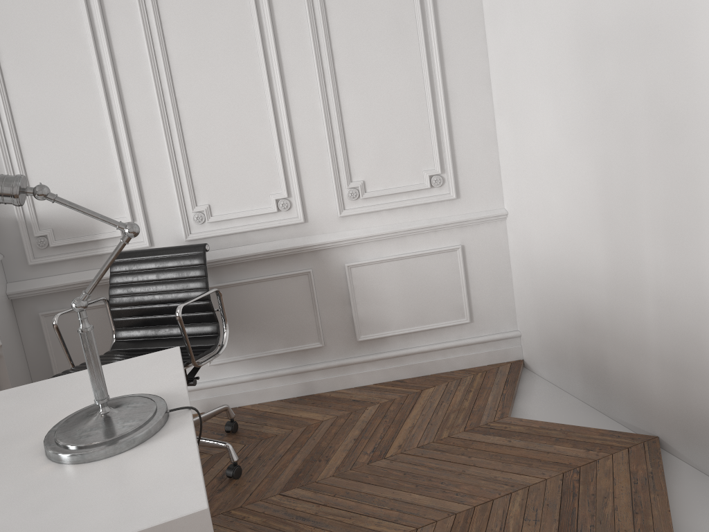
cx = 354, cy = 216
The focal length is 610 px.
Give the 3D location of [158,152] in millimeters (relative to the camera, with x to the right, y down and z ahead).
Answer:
(-934, -302, 2913)

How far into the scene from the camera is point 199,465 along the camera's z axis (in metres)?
1.21

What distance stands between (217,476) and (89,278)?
1.13 m

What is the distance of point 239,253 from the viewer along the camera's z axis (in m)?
2.98

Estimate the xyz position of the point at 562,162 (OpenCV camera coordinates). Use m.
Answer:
(0.87, -0.23, 2.56)

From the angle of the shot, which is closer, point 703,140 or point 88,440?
point 88,440

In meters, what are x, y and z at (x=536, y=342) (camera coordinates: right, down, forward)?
(0.90, 0.62, 3.02)

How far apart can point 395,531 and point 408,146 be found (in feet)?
5.53

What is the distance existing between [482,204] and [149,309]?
165 cm

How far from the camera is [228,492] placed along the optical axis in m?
2.40

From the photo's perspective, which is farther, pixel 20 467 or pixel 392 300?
pixel 392 300

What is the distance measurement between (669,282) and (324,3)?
188 cm

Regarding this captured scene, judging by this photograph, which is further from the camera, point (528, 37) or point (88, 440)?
point (528, 37)

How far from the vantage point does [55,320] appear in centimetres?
244

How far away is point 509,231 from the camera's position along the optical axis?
3.05m

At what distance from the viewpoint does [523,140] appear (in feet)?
9.18

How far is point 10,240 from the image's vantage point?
2.94 m

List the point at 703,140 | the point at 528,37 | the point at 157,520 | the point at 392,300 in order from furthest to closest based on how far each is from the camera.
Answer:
the point at 392,300 > the point at 528,37 > the point at 703,140 > the point at 157,520

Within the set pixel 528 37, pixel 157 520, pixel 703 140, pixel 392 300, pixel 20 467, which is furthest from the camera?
pixel 392 300

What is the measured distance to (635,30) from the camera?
206 cm

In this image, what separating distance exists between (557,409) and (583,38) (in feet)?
5.20

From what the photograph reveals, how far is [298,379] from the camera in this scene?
10.2ft

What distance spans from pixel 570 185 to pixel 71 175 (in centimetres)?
227
